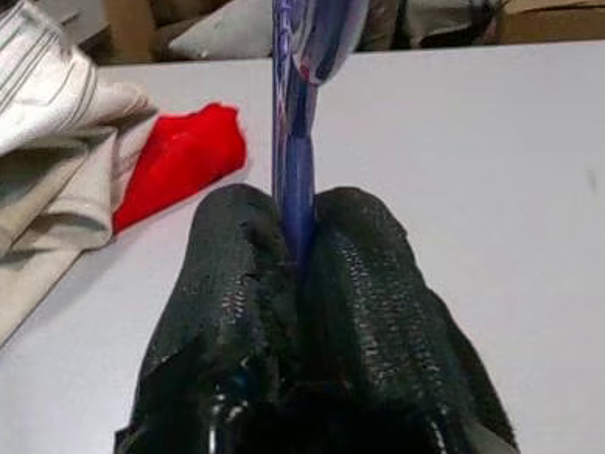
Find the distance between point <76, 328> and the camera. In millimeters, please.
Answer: approx. 354 millimeters
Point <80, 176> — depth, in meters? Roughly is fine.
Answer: approx. 0.42 meters
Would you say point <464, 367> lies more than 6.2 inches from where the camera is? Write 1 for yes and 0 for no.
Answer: 0
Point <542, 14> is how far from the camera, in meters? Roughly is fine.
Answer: approx. 1.14 meters
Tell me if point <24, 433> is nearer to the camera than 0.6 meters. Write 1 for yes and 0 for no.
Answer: 1
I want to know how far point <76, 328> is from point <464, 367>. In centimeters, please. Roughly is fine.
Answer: approx. 33 centimeters
